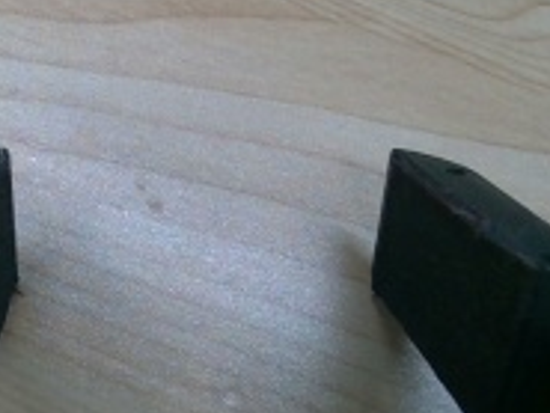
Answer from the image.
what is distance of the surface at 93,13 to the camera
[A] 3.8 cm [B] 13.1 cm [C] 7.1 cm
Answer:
B
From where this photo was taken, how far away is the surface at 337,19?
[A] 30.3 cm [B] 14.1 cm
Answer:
B
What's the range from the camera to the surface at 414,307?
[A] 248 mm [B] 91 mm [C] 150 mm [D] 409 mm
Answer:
B
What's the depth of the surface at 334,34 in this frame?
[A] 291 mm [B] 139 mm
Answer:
B
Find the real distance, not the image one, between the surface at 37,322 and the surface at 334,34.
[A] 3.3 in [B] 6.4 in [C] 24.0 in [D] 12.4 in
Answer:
A
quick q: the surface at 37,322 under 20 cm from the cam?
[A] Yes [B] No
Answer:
A
